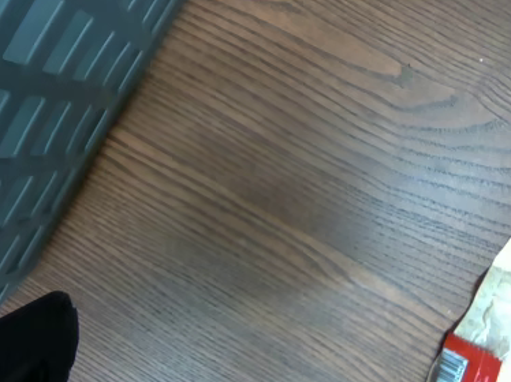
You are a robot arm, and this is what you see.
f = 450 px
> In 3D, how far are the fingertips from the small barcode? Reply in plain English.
About 8.3 inches from the small barcode.
